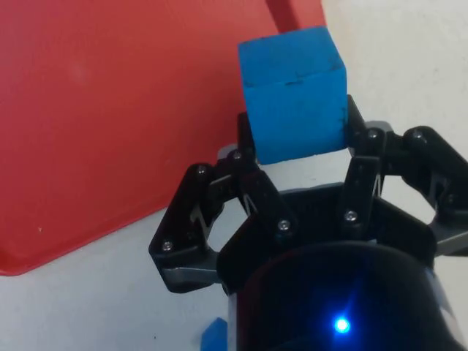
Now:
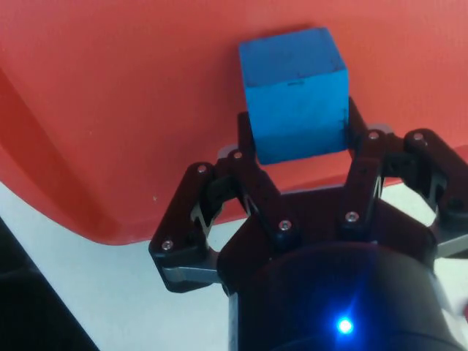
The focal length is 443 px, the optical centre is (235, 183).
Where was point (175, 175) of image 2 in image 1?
[51, 204]
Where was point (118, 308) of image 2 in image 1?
out of view
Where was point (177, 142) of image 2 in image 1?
[46, 174]
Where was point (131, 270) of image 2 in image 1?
[40, 308]
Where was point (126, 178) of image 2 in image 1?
[14, 213]
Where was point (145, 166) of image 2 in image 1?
[26, 199]
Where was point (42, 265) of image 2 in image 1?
out of view
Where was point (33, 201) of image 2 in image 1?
out of view
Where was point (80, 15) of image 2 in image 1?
out of view
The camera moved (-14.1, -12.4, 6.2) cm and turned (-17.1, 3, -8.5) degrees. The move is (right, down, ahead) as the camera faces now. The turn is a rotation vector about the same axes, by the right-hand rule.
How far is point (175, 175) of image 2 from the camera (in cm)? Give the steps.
In image 1: (51, 204)
Lens distortion: small
With the camera's turn undone = (51, 204) rotated by (17.1, -3, 8.5) degrees = (24, 37)
Disparity in x = 24 - 175 = -151 px
Pixels from centre = 24 - 235 = -211 px
Depth = (focal length * move right - pixels from centre * move ahead) / disparity = (443 * (-14.1) - (-211) * 6.2) / (-151) = (-6246.3 - (-1308.2)) / (-151) = -4938.1 / (-151) = 32.7 cm
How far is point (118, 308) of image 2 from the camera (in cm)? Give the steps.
In image 1: out of view, so can't triangulate
Estimated depth: about 44.8 cm
